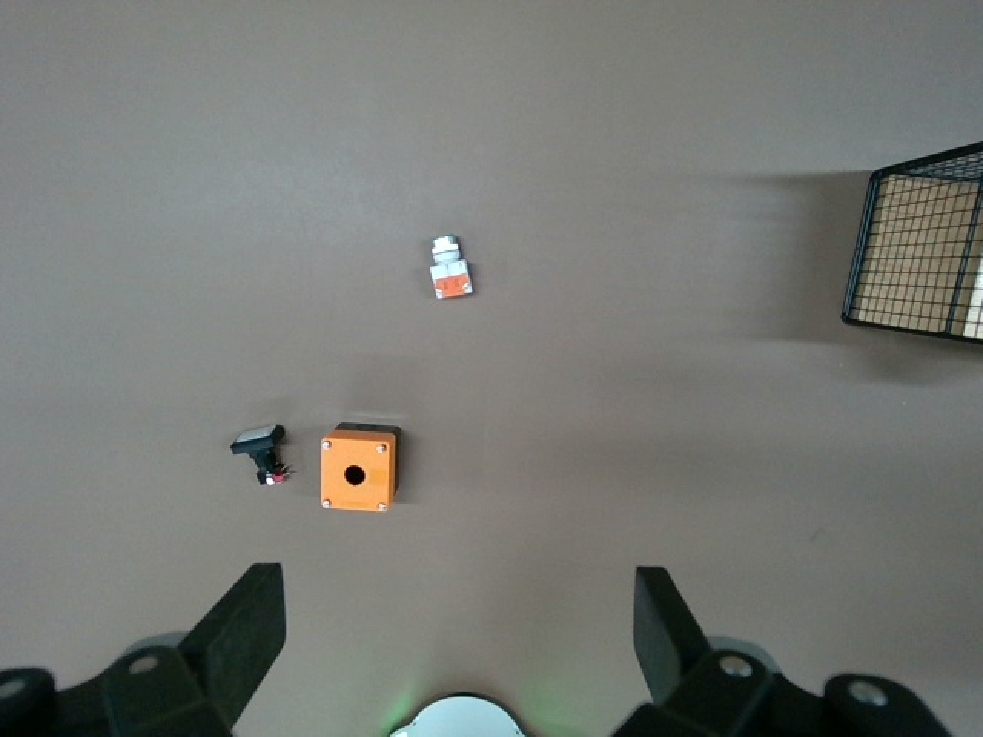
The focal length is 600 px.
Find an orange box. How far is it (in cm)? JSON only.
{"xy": [360, 453], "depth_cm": 61.4}
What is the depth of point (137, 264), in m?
0.649
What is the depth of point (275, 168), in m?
0.627
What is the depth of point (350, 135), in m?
0.619
